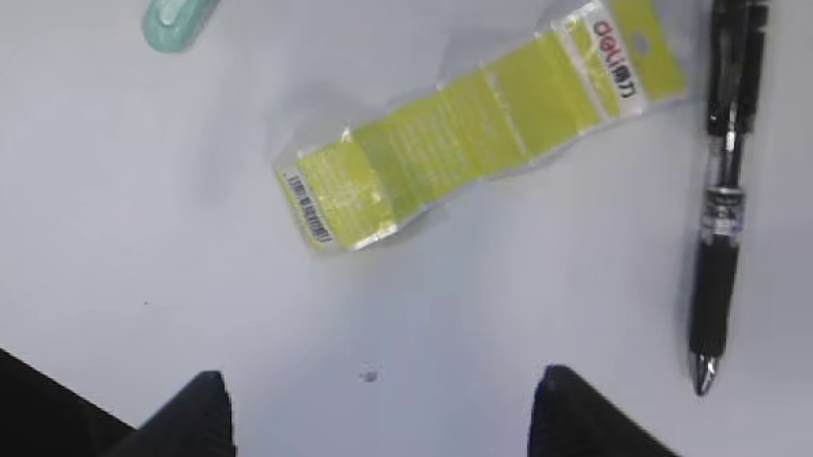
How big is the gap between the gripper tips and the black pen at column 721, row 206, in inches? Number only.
6.0
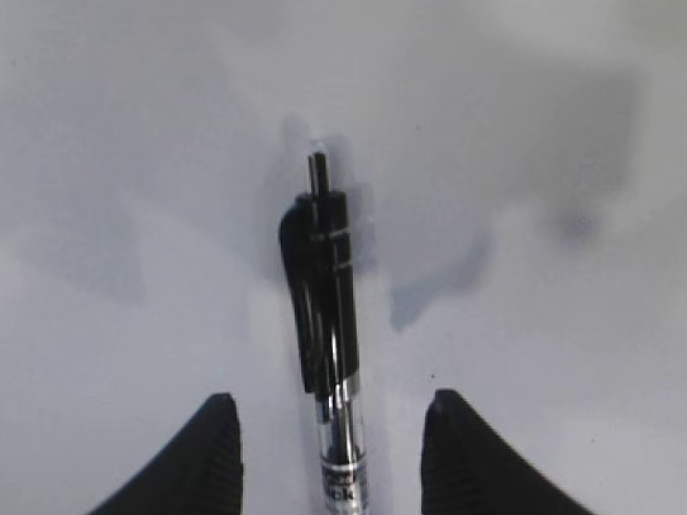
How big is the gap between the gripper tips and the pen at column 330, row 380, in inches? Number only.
1.0
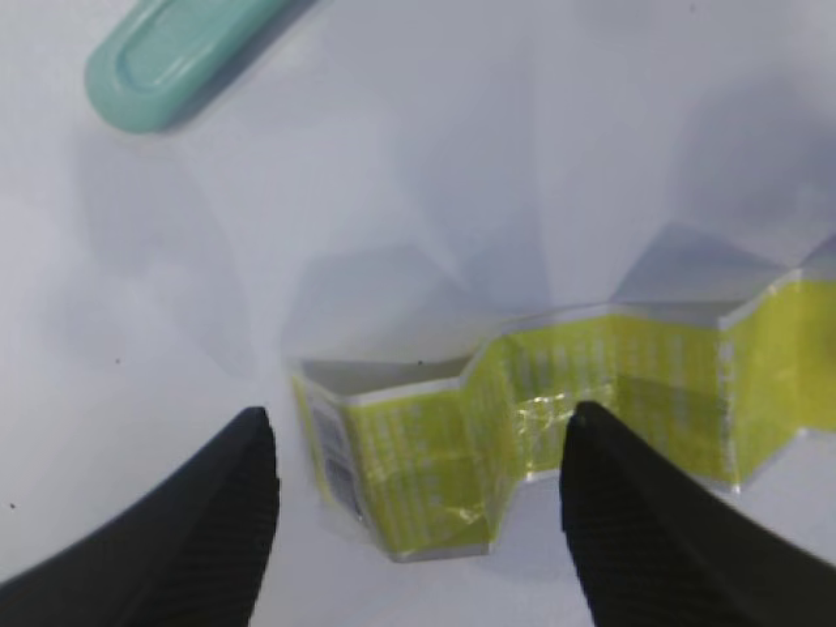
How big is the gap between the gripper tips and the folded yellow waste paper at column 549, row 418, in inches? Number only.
1.2
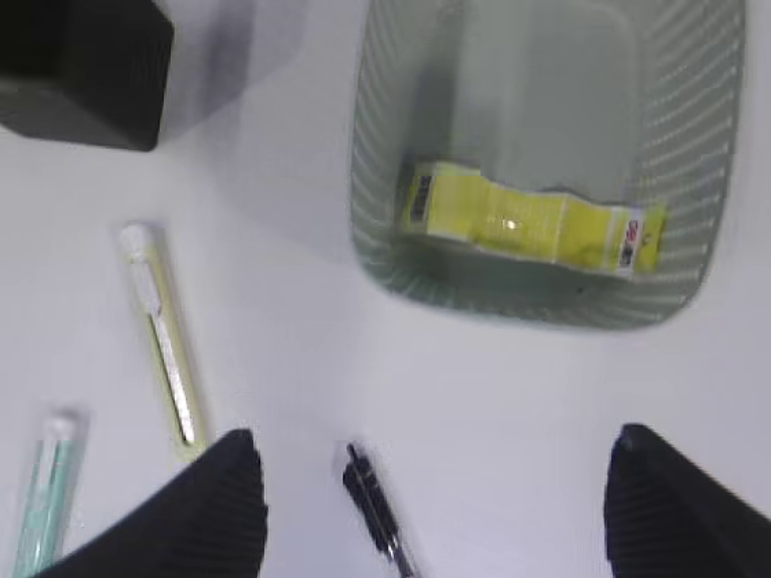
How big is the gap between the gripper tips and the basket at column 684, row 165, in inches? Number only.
11.6
